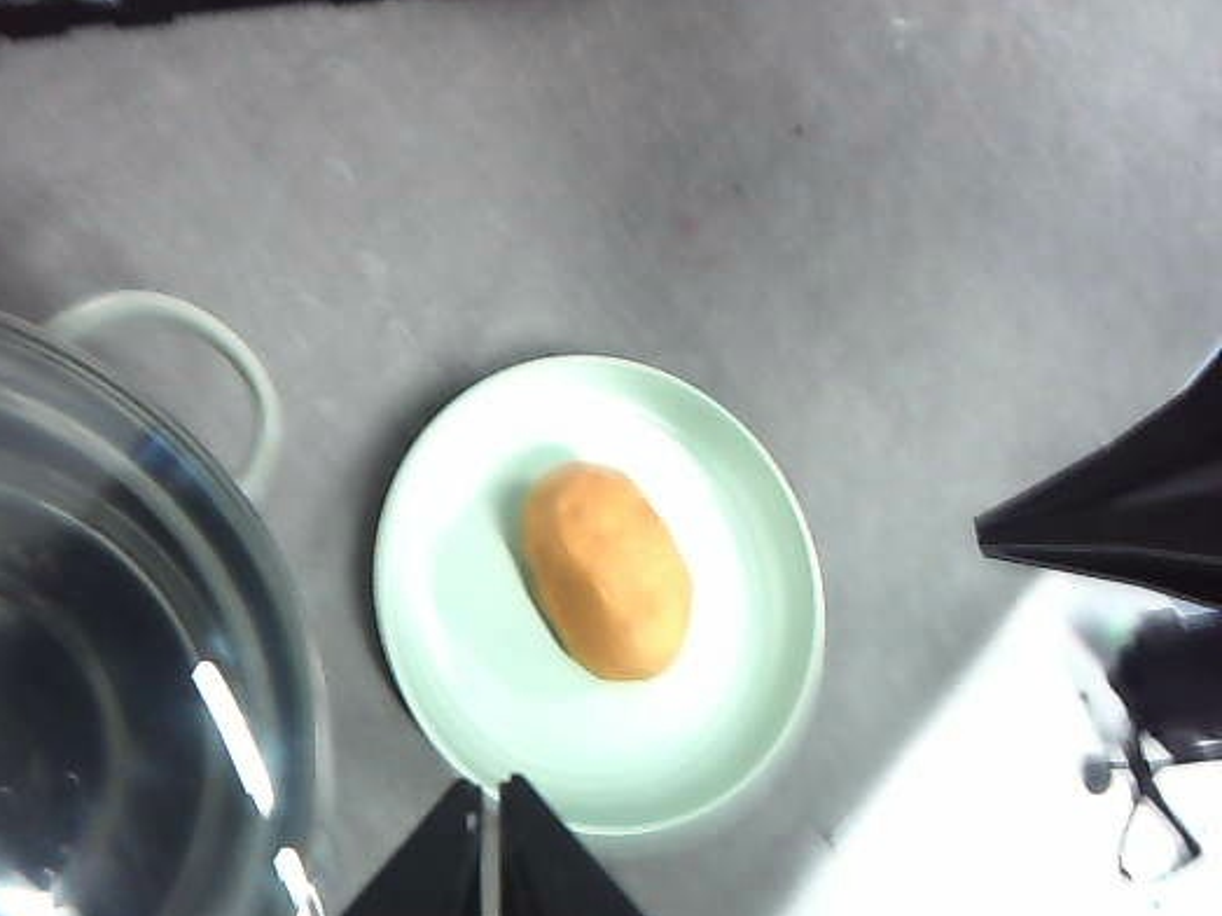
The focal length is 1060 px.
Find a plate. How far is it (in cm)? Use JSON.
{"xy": [632, 758], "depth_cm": 46.2}
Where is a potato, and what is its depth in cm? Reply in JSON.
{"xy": [611, 583], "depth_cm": 41.9}
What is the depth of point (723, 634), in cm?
48.7
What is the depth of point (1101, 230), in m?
0.614
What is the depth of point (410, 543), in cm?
44.6
